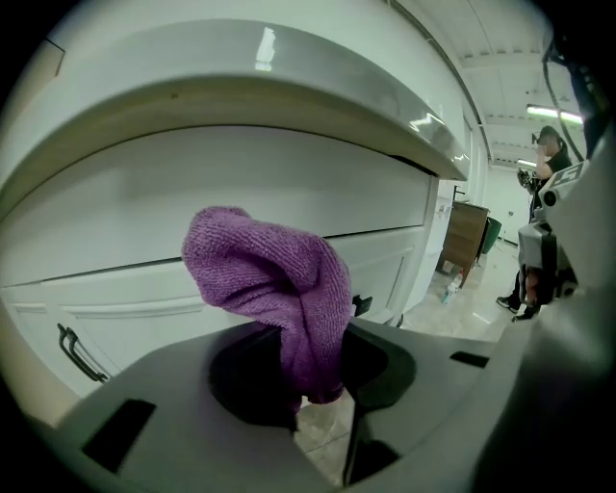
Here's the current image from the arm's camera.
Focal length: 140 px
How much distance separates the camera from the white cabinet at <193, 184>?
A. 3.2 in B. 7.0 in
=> A
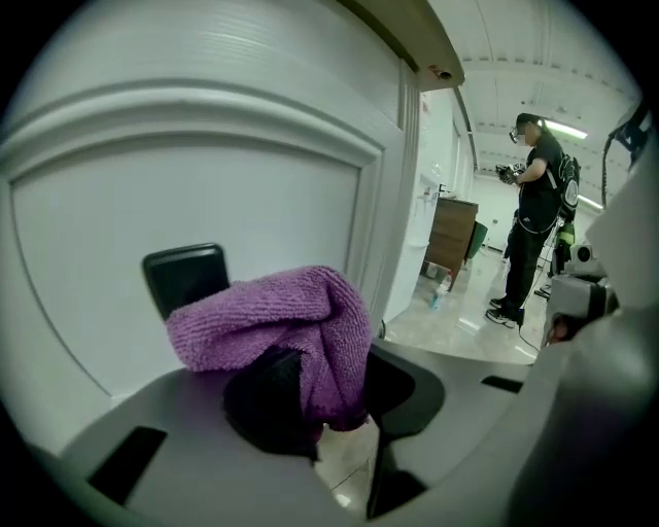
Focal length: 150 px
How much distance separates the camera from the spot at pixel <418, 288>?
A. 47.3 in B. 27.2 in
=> A
